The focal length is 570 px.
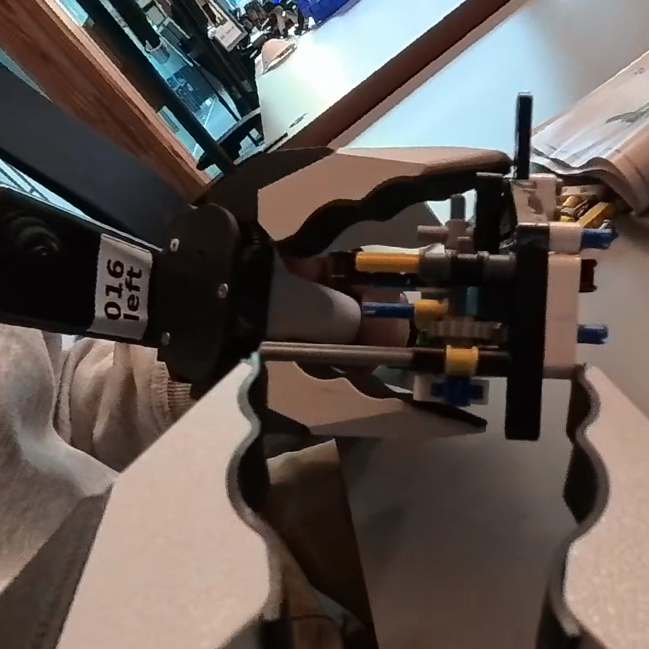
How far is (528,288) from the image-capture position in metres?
0.135

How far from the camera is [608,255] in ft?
0.891

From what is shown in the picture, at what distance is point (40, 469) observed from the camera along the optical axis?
263mm

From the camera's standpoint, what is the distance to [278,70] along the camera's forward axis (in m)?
1.643

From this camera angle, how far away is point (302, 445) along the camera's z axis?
0.396m

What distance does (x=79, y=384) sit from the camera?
1.216 ft
